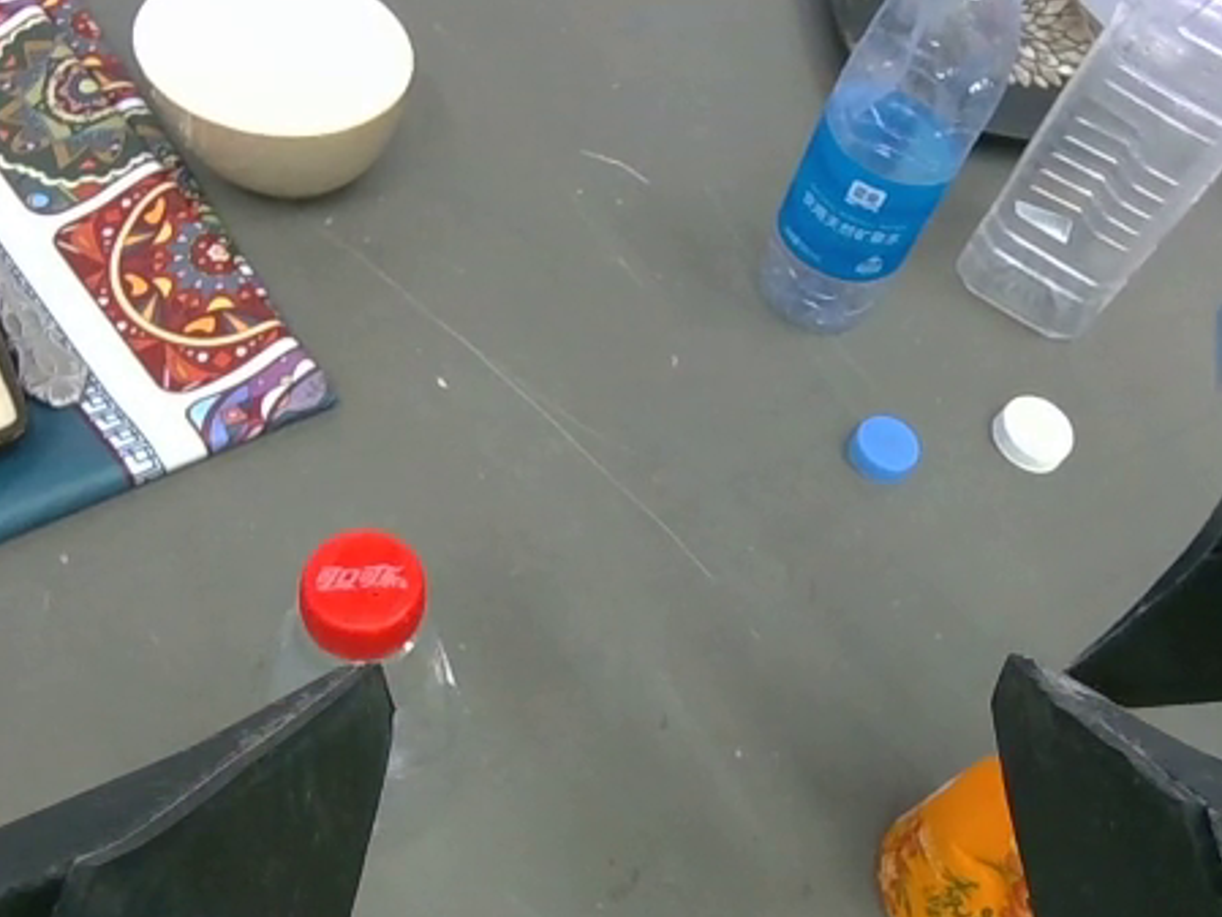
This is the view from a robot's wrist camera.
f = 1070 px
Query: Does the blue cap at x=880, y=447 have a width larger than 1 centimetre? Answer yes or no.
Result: Yes
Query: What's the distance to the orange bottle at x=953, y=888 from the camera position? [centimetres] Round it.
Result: About 37 centimetres from the camera.
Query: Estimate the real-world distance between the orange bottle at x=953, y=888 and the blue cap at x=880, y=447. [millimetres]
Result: 221 millimetres
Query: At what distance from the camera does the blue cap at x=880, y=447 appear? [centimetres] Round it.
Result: The depth is 51 centimetres.
